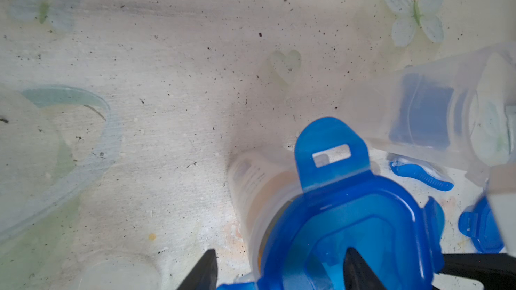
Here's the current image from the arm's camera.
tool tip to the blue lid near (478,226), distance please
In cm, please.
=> ~39.1 centimetres
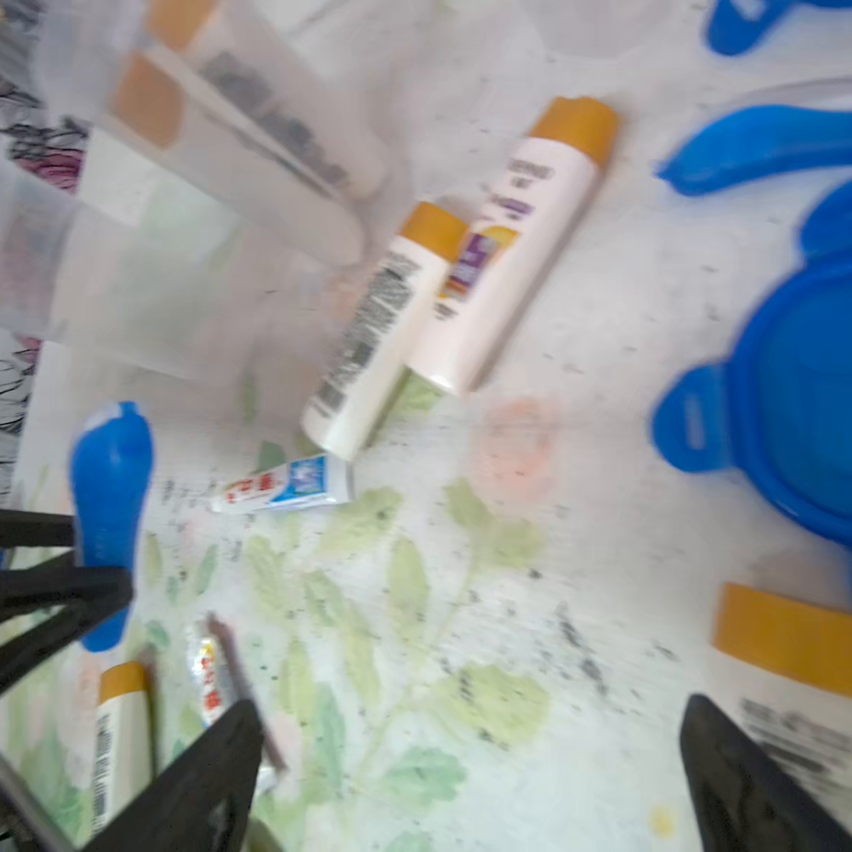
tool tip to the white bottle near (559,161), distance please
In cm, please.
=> ~18.3 centimetres
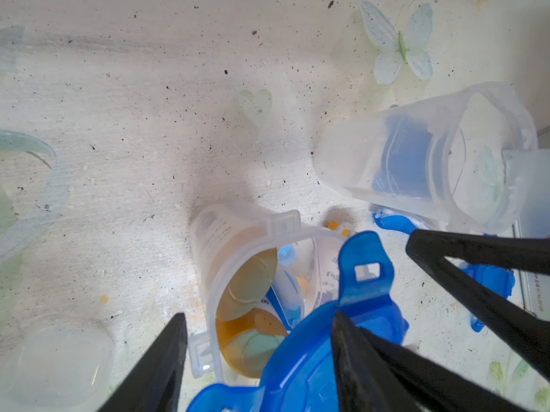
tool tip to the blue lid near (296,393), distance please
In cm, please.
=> ~2.7 centimetres
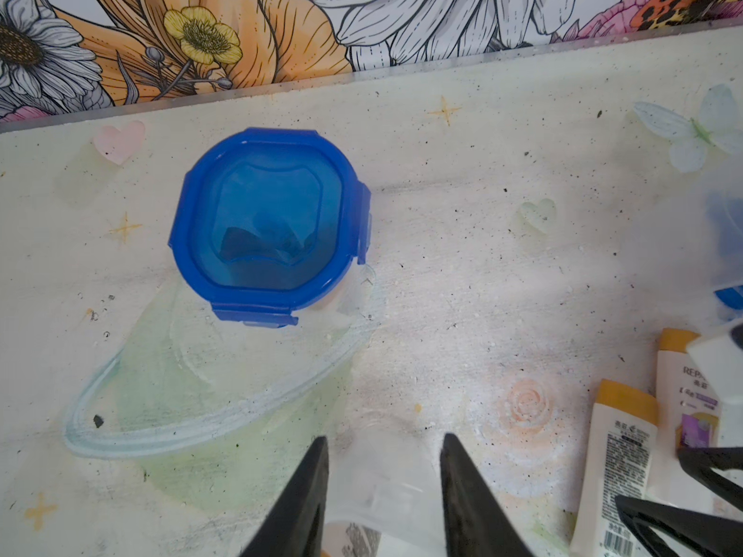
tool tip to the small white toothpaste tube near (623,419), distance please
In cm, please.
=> ~22.0 centimetres
